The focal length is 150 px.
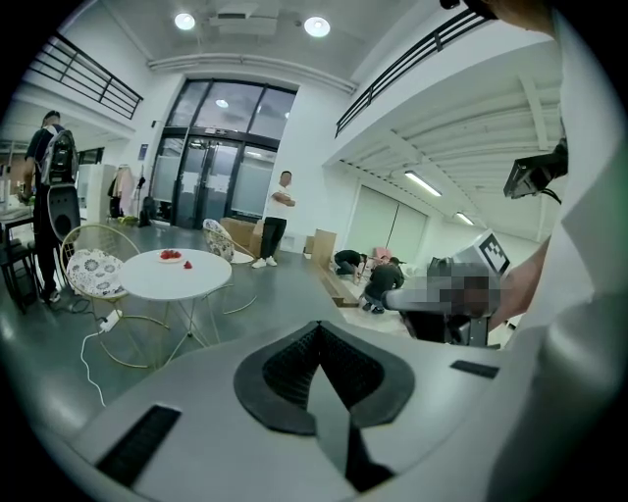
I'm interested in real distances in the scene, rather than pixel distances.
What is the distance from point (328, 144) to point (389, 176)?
1.895 metres

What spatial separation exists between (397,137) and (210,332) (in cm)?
330.2

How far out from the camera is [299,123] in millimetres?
3063

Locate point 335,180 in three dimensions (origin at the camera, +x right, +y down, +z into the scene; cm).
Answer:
(50.8, -187.7, 375.1)

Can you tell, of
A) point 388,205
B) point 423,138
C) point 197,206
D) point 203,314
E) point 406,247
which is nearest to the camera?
point 203,314

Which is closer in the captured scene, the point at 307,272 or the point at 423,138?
the point at 423,138

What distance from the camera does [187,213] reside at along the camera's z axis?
3.193m

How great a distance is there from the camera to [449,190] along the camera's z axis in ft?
9.067

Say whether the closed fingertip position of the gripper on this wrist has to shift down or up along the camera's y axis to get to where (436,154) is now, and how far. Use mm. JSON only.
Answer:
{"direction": "up", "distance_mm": 1662}

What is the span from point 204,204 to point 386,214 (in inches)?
211.70

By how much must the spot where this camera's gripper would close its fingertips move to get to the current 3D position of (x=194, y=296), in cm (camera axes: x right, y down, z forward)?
(-40.3, 9.7, 28.3)

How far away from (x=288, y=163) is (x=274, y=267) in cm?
256.7

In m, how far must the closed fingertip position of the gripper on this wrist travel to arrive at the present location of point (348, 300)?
2.437

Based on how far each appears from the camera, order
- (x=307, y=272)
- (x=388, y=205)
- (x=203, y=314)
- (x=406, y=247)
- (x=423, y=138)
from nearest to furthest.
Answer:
(x=203, y=314)
(x=423, y=138)
(x=307, y=272)
(x=388, y=205)
(x=406, y=247)

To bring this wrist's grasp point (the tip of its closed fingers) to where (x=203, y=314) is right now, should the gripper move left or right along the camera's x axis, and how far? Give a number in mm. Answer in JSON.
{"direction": "left", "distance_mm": 996}

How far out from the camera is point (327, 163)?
3439 mm

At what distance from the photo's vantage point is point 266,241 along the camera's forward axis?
237.9 centimetres

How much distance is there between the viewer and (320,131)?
3244 mm

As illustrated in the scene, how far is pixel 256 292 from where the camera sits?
5.407ft

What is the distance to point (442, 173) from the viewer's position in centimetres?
221.7

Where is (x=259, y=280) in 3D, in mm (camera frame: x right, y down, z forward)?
(-781, 420, 1953)

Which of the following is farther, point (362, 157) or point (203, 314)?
point (362, 157)

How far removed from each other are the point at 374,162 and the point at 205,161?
13.946ft

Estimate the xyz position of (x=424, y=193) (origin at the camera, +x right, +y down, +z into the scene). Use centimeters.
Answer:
(336.8, -178.0, 386.0)

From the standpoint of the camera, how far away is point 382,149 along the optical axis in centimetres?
236.9

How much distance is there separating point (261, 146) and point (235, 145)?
70.2 cm
